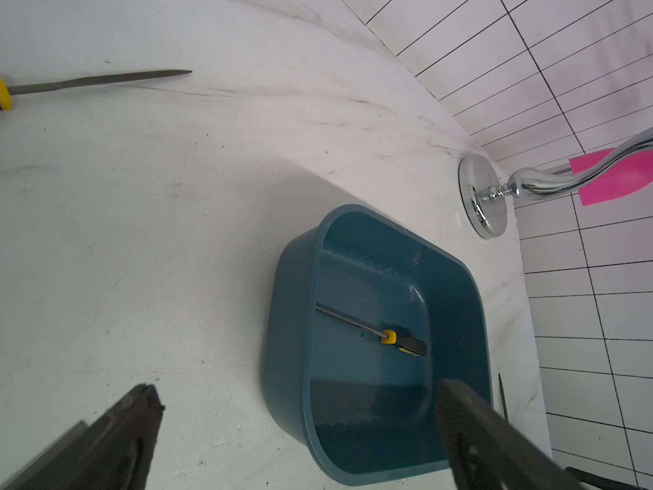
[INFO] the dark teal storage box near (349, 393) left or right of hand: right
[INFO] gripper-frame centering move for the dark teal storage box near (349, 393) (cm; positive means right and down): [5.6, 15.5]
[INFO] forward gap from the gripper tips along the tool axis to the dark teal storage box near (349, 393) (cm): 11.0
